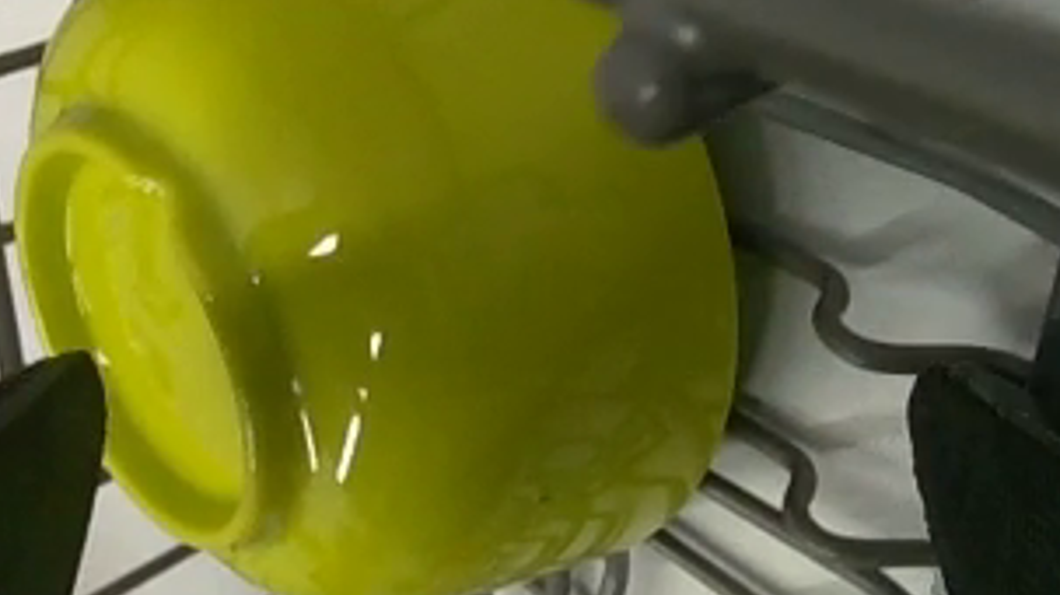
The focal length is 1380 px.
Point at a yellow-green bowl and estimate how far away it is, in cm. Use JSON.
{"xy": [379, 260], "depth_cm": 14.1}
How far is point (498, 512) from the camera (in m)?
0.153
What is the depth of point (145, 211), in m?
0.154
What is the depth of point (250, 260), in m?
0.144
